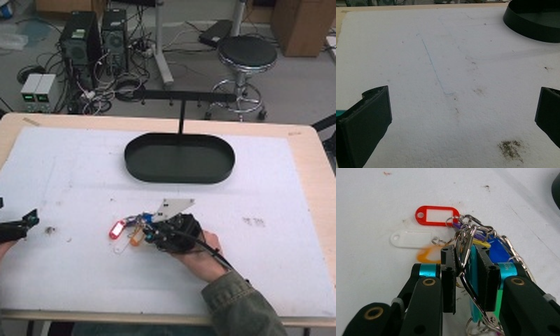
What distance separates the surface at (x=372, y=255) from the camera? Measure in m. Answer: 0.141
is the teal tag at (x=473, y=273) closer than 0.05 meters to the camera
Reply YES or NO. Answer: NO.
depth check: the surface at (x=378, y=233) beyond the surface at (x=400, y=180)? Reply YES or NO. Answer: NO.
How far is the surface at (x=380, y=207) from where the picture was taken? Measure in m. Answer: 0.173
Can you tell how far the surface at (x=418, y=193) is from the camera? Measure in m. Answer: 0.188
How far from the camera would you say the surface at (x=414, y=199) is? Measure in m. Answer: 0.183
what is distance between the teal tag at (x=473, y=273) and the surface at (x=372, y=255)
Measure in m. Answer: 0.099
